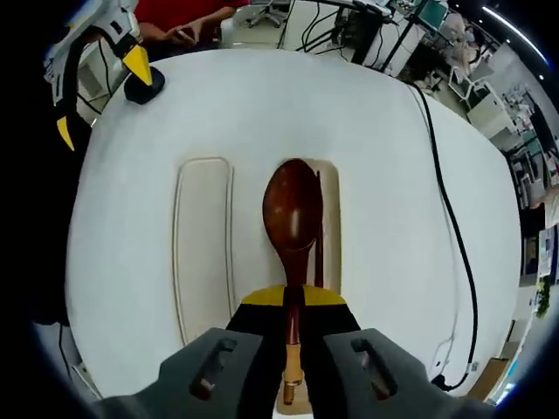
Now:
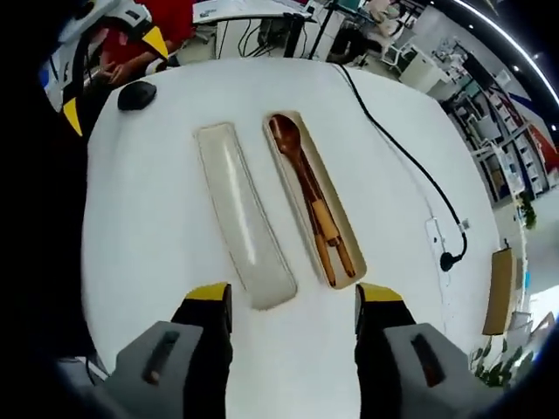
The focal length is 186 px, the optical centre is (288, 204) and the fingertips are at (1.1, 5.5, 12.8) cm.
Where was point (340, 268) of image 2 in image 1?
[302, 390]
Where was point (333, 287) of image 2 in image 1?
[285, 409]
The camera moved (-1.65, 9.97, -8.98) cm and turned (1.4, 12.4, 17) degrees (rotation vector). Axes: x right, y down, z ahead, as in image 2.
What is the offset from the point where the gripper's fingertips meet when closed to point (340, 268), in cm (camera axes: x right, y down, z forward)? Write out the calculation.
Same point in image 1: (302, 390)
Lens distortion: too large to triangulate
Depth ≈ 19.2 cm
Right of the camera ≈ 5.7 cm
Down from the camera ≈ 7.1 cm
From the fingertips = (right, down, depth) - fingertips = (5.7, 7.1, 19.2) - (1.1, 5.5, 12.8) = (4.6, 1.6, 6.4) cm
Is that point where the fingertips would close? no
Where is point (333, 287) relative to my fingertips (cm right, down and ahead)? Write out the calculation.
Same point in image 1: (285, 409)
Lens distortion: too large to triangulate
Depth ≈ 18.0 cm
Right of the camera ≈ 4.7 cm
Down from the camera ≈ 8.9 cm
From the fingertips = (right, down, depth) - fingertips = (4.7, 8.9, 18.0) - (1.1, 5.5, 12.8) = (3.6, 3.4, 5.2) cm
Is that point where the fingertips would close? no
